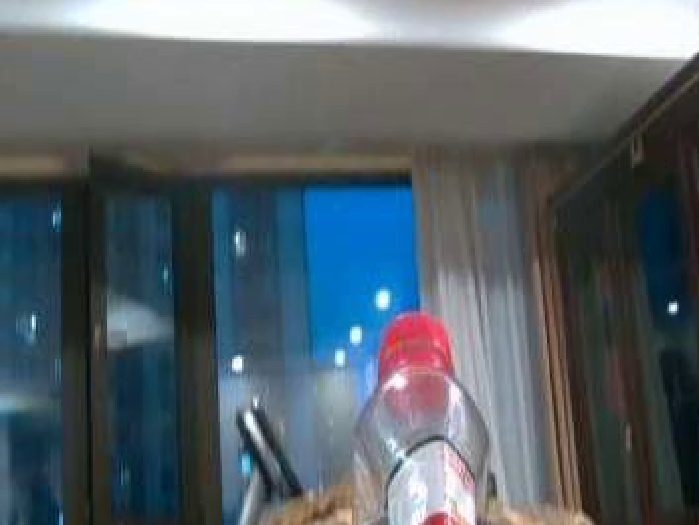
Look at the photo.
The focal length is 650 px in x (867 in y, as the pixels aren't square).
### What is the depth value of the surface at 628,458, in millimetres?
2528 millimetres

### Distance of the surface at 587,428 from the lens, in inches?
112.3 inches

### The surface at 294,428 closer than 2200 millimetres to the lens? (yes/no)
no

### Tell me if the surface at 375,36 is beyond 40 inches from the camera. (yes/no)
yes

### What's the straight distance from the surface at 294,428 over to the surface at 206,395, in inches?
16.9 inches

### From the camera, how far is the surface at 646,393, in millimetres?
2439 millimetres

